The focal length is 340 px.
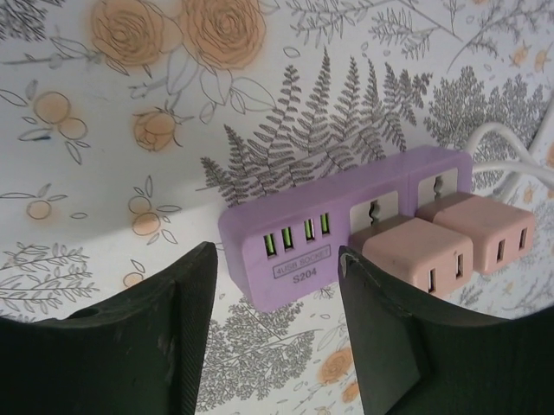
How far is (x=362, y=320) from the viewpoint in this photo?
0.105 m

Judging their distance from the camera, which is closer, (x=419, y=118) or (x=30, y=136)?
(x=30, y=136)

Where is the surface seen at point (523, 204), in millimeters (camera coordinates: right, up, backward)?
(231, 3, -311)

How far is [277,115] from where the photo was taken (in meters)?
0.176

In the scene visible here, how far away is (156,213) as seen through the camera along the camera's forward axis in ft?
0.531

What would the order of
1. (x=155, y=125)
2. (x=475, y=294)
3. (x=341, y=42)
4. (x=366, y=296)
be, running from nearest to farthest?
(x=366, y=296)
(x=155, y=125)
(x=341, y=42)
(x=475, y=294)

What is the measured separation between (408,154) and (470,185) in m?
0.042

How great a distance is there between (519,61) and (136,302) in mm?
304

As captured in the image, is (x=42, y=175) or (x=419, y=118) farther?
(x=419, y=118)

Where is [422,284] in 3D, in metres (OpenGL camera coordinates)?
(0.065, -0.033, -0.146)

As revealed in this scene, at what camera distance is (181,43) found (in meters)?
0.146

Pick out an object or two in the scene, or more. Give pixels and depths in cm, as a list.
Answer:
- purple strip (286,226): 15.8 cm

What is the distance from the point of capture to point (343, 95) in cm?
19.0

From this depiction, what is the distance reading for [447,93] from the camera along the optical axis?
0.742 feet

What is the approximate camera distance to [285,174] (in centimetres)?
18.8

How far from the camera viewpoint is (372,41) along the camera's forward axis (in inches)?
7.42

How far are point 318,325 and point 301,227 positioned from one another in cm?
10.3

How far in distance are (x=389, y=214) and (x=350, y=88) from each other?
74 millimetres
